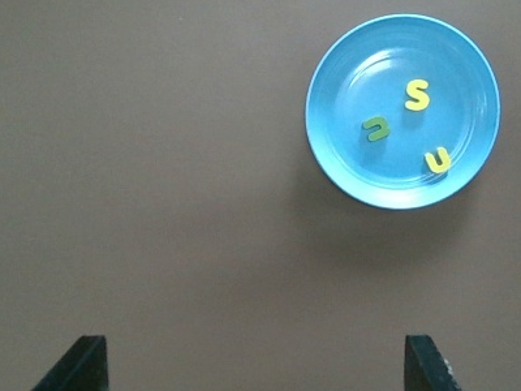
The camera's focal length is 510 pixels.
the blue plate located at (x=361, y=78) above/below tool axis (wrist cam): 11.0 centimetres up
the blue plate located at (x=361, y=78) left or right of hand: Right
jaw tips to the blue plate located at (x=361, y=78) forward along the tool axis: 37.0 centimetres
